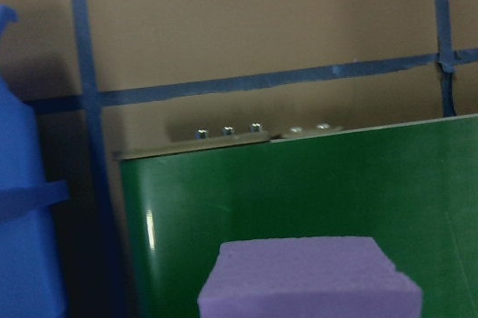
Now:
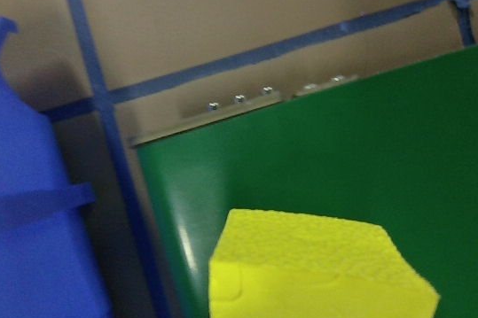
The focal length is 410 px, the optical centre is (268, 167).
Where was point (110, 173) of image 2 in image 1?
[87, 173]
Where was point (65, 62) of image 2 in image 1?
[58, 56]
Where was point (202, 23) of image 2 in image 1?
[202, 42]
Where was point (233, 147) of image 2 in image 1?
[216, 176]
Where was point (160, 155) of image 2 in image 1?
[144, 173]
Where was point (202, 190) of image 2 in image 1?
[180, 213]
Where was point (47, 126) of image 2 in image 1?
[30, 118]
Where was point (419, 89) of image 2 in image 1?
[396, 149]
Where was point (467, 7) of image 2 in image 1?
[452, 72]
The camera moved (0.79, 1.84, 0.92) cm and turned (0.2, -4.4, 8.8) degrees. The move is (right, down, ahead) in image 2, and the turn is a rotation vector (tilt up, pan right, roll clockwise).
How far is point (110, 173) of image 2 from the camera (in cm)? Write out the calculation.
Match in image 1: (87, 173)
Lens distortion: small
With the camera's turn undone = (87, 173) rotated by (-0.2, 4.4, -8.8) degrees = (126, 199)
Shift in y = 199 - 173 = 26 px
Pixels from centre = 199 - 167 = 32 px
Depth = (focal length * move down - pixels from centre * move ahead) / shift = (410 * 1.84 - 32 * 0.92) / 26 = (754.4 - 29.44) / 26 = 724.96 / 26 = 27.9 cm
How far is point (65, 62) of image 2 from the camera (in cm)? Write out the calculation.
Match in image 1: (58, 56)
Lens distortion: small
With the camera's turn undone = (58, 56) rotated by (-0.2, 4.4, -8.8) degrees = (83, 91)
Shift in y = 91 - 62 = 29 px
Pixels from centre = 91 - 167 = -76 px
Depth = (focal length * move down - pixels from centre * move ahead) / shift = (410 * 1.84 - (-76) * 0.92) / 29 = (754.4 - (-69.92)) / 29 = 824.32 / 29 = 28.4 cm
